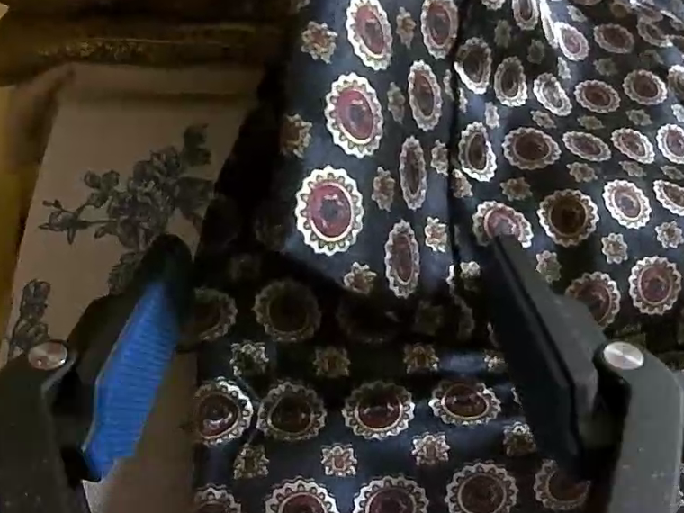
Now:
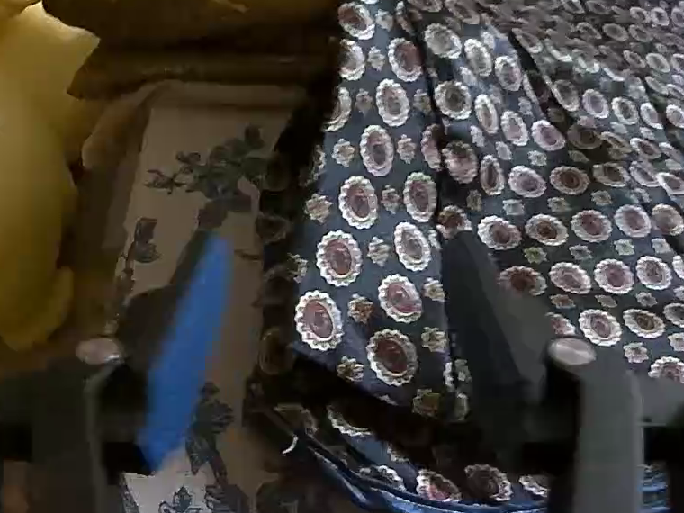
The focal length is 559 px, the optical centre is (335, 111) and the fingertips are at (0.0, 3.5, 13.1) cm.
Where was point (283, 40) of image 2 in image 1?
[228, 0]
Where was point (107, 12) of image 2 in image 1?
out of view
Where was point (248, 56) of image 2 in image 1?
[180, 24]
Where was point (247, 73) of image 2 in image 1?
[180, 48]
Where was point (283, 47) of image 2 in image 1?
[229, 9]
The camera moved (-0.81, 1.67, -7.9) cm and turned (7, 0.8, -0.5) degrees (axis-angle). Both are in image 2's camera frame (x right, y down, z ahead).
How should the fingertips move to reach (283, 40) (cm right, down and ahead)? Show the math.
Same point in image 1: (228, 0)
Lens distortion: small
Corrected for the turn = (228, 0) rotated by (-7, -0.8, 0.5) degrees = (222, 68)
Parallax in x = 222 - 283 = -61 px
Pixels from centre = 222 - 335 = -113 px
Depth = (focal length * move right - pixels from centre * move ahead) / parallax = (559 * (-0.81) - (-113) * (-7.9)) / (-61) = (-452.79 - 892.7) / (-61) = -1345.49 / (-61) = 22.1 cm
Right of the camera = (x - centre x) * depth / focal length = (283 - 335) * 22.1 / 559 = -2.1 cm
Down from the camera = (y - centre y) * depth / focal length = (40 - 111) * 22.1 / 559 = -2.8 cm
Offset = (right, down, depth) - fingertips = (-2.1, -2.8, 22.1) - (0.0, 3.5, 13.1) = (-2.1, -6.3, 9.0) cm
Would closing now pinch that exact spot? no
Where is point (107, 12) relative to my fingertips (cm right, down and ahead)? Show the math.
Same point in image 1: out of view, so can't triangulate
Estimated depth ≈ 22.4 cm
Right of the camera ≈ -9.8 cm
Down from the camera ≈ -4.3 cm
Offset = (right, down, depth) - fingertips = (-9.8, -4.3, 22.4) - (0.0, 3.5, 13.1) = (-9.8, -7.8, 9.3) cm
Would closing now pinch that exact spot? no
